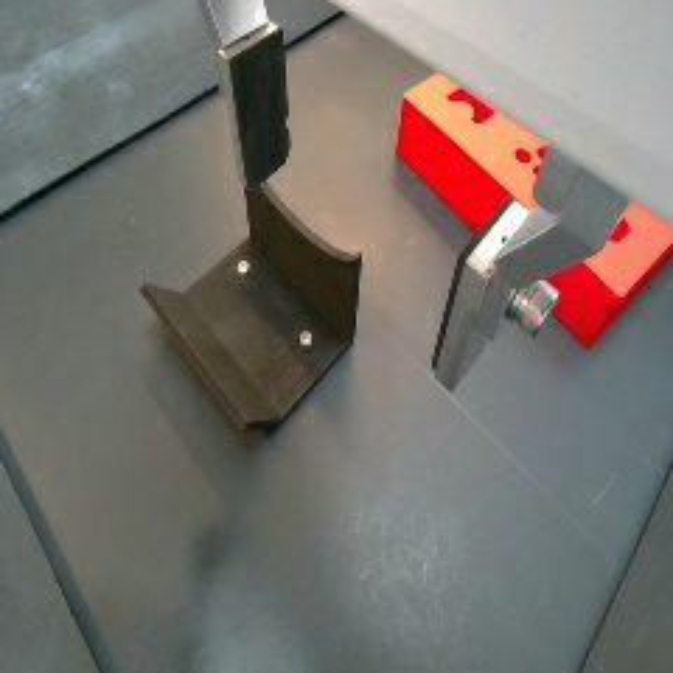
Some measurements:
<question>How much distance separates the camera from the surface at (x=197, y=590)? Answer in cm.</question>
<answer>26.2 centimeters</answer>
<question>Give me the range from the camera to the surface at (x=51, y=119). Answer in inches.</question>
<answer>15.8 inches</answer>
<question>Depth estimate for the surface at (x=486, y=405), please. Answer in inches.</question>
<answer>12.8 inches</answer>
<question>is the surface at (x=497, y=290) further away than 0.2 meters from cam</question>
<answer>nope</answer>
